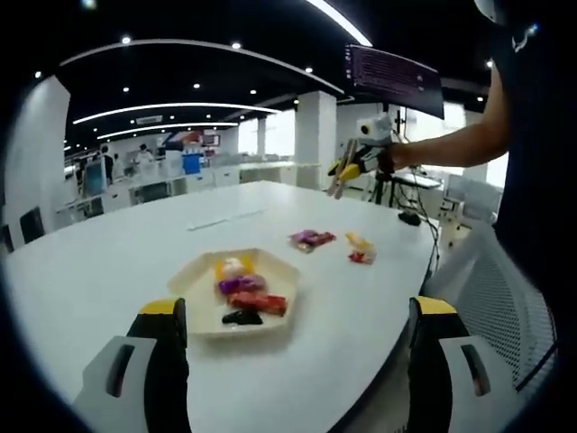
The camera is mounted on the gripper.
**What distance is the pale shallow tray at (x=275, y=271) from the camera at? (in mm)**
Somewhere near 337 mm.

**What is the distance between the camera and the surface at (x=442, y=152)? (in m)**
Looks like 0.324 m.

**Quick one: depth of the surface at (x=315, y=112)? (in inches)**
The surface at (x=315, y=112) sits about 155.2 in away.

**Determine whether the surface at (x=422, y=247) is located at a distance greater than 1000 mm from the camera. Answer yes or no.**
No.

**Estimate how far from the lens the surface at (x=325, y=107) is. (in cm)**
393.0 cm.

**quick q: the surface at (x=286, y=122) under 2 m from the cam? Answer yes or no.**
No.

